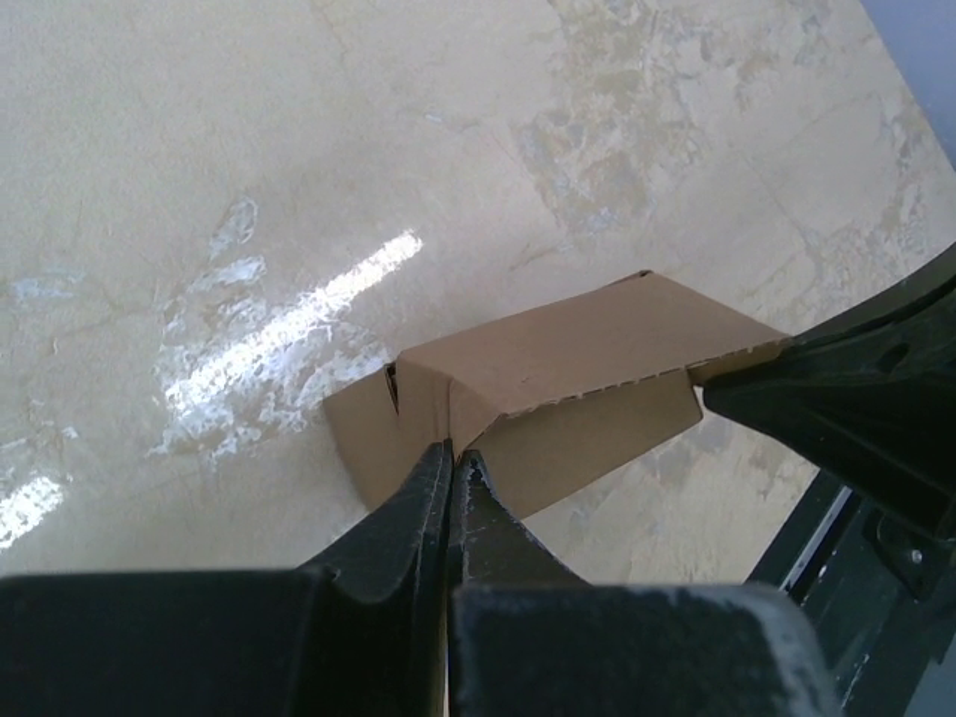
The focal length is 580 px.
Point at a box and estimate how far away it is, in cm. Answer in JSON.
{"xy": [562, 389], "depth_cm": 14.4}
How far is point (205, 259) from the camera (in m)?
0.250
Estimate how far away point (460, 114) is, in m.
0.312
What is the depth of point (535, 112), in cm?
33.3
